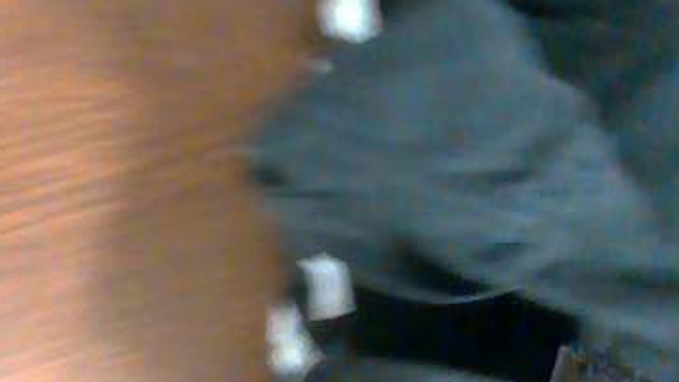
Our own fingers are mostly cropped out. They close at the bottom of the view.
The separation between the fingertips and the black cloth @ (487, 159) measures 4.9 inches.
